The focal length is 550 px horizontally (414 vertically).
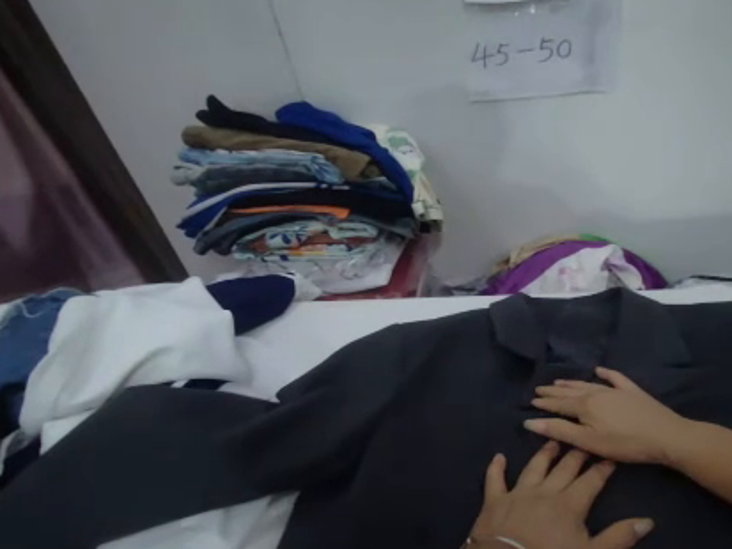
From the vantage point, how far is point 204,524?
456mm

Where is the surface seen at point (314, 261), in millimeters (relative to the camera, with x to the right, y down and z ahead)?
(-94, -31, 1096)

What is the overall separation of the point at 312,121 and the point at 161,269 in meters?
1.044

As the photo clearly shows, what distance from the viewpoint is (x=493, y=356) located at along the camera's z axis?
0.561m

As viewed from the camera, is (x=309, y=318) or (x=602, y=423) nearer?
(x=602, y=423)

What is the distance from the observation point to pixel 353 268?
3.485 ft

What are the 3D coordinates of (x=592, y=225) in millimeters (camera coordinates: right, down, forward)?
(557, -159, 1301)

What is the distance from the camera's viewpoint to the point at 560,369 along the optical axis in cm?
54.3

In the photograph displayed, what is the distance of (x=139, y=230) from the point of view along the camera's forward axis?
1927 mm

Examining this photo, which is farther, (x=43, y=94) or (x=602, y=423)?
(x=43, y=94)

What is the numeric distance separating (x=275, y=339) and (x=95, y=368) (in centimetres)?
25.9

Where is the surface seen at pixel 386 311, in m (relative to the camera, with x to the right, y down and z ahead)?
(0.032, 0.071, 0.775)

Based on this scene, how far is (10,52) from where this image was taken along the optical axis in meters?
1.733

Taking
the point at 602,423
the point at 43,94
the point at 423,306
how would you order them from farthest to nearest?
the point at 43,94, the point at 423,306, the point at 602,423

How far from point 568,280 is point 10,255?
4.856 ft

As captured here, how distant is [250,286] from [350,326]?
0.190 meters

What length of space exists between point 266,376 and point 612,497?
1.363 feet

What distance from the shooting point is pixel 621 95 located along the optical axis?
1123 millimetres

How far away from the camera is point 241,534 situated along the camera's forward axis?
0.450 meters

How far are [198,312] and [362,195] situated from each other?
54.4cm

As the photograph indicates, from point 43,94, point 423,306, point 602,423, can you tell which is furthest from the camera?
point 43,94

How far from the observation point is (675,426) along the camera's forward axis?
14.56 inches
